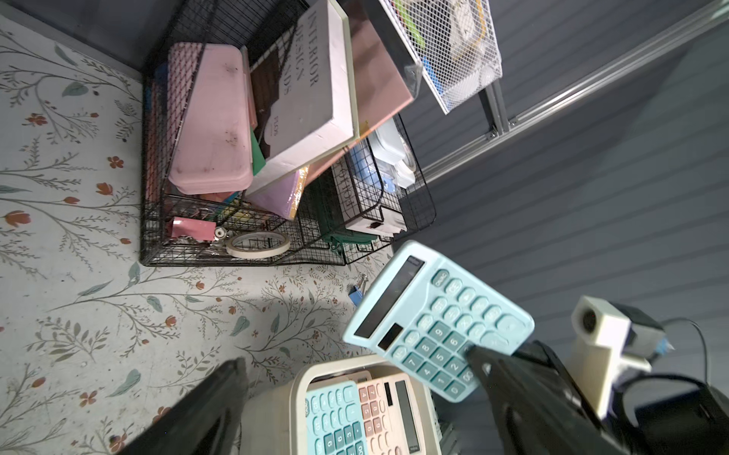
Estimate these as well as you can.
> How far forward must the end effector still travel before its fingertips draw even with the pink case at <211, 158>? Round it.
24 centimetres.
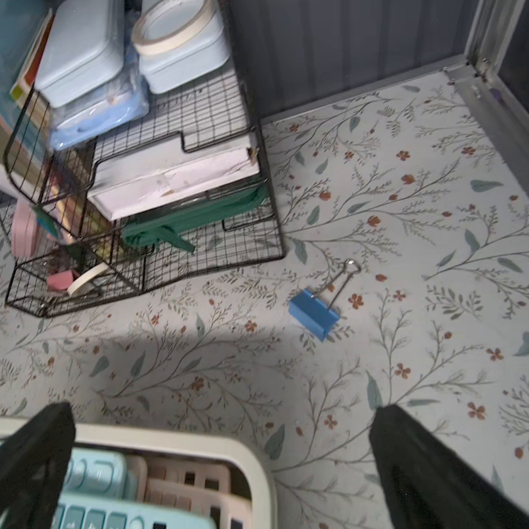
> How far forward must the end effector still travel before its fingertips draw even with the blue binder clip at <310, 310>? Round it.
23 centimetres.
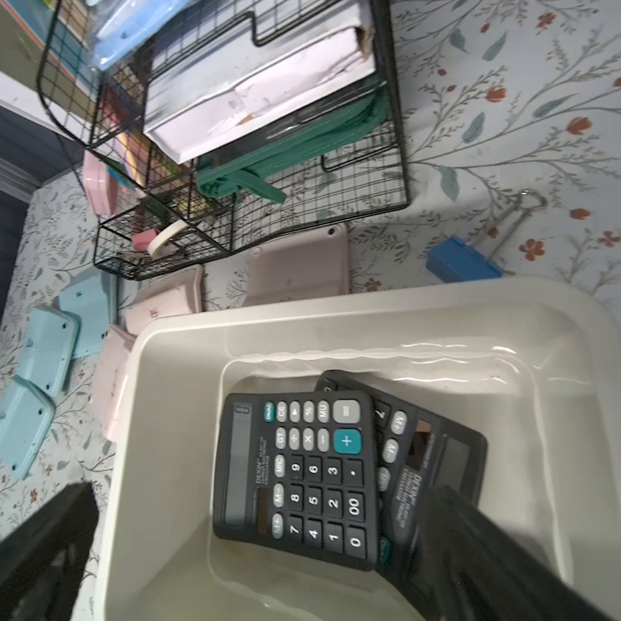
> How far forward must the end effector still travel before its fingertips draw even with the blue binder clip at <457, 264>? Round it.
22 centimetres.
